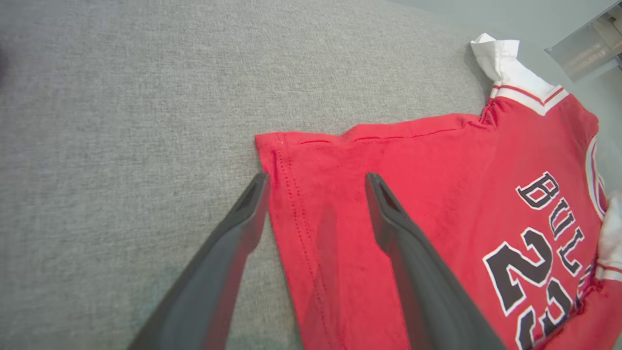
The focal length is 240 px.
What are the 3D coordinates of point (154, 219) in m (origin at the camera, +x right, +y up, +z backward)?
(-0.069, -0.022, -0.104)

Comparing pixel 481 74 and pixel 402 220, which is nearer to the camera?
pixel 402 220

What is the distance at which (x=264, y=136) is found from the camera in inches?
5.32

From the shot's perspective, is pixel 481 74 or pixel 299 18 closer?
pixel 299 18

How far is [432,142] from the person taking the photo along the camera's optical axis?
0.179 m

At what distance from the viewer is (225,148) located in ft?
0.414

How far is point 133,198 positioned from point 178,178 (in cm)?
2.0

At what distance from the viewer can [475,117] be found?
0.210 m

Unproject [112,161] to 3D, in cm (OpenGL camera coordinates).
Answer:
(-9.0, 0.3, -10.6)

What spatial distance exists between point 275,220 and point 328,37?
146mm

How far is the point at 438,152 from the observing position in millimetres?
179

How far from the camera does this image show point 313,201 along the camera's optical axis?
132 millimetres

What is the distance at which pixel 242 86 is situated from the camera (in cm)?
14.3

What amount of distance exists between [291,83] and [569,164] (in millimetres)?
305

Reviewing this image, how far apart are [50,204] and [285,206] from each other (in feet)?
0.328

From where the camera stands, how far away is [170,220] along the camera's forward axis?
10.6cm

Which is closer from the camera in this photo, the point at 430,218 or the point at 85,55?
the point at 85,55
